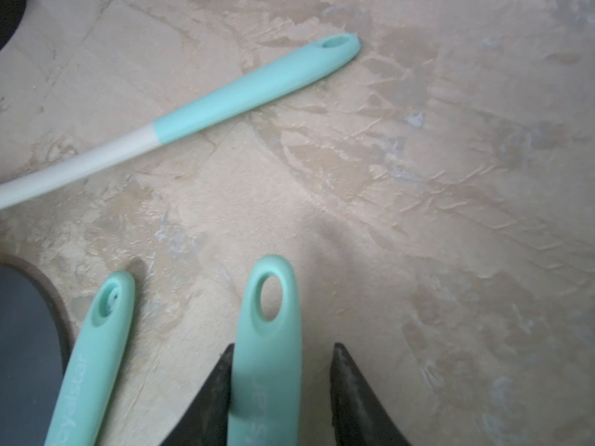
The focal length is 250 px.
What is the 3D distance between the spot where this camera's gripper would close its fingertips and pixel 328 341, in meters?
0.019

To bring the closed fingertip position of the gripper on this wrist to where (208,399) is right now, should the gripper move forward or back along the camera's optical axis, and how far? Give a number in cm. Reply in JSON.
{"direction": "back", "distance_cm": 2.7}

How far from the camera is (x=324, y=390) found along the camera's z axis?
0.099 meters

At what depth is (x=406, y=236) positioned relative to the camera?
11.0cm

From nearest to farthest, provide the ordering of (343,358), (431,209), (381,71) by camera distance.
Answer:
(343,358), (431,209), (381,71)

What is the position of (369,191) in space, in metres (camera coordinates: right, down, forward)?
(0.033, -0.014, 0.117)

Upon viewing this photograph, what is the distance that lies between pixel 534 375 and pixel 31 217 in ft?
0.804

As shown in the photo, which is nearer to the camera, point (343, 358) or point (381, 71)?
point (343, 358)

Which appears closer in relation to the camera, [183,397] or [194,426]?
[194,426]

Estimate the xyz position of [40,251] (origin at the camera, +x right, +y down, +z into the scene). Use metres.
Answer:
(-0.139, 0.014, 0.129)

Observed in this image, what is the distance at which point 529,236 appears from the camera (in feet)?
0.345

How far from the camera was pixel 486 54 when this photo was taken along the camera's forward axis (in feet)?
0.420

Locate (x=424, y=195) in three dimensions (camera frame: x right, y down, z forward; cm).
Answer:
(5.6, -1.1, 11.4)

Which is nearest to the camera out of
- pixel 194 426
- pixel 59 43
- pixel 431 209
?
pixel 194 426

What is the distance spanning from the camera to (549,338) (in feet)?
0.316

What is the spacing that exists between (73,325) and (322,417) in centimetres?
12.2

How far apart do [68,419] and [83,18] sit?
234mm

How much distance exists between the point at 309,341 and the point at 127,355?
83mm

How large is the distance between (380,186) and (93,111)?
17.5 centimetres

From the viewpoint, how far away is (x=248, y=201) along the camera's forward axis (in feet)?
0.401

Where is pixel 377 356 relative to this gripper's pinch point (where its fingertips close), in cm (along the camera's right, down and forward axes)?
(3.5, -0.1, 0.5)

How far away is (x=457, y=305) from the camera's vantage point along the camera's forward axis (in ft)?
0.334

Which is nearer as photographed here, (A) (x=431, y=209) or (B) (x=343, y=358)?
(B) (x=343, y=358)

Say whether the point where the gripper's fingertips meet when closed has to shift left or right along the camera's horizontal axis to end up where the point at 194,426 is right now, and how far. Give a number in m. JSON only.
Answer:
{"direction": "left", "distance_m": 0.021}

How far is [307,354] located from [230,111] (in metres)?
0.110

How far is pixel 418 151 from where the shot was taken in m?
0.119

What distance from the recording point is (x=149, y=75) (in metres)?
0.151
